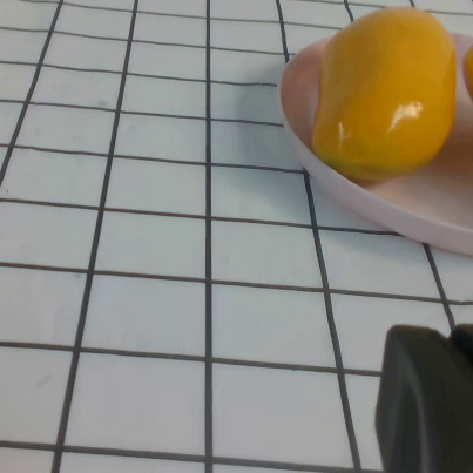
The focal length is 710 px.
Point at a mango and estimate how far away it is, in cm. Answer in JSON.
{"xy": [386, 99], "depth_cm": 30.5}
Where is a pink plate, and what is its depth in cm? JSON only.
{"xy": [459, 204], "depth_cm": 33.7}
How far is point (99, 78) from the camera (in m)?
0.408
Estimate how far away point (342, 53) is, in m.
0.336
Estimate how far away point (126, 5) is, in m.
0.479
